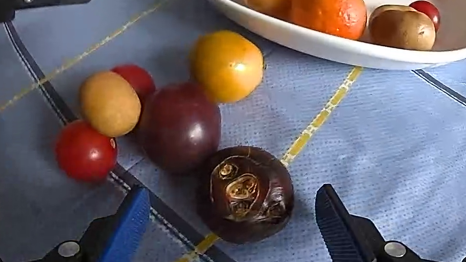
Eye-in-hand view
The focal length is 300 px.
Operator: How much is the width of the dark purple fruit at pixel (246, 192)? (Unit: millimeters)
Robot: around 38 millimeters
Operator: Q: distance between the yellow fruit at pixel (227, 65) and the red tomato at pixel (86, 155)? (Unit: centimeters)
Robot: around 7.7 centimeters
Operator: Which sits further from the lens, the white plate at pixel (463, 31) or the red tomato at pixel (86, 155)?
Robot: the white plate
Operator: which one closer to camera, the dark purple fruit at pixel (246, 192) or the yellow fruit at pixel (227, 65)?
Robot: the dark purple fruit
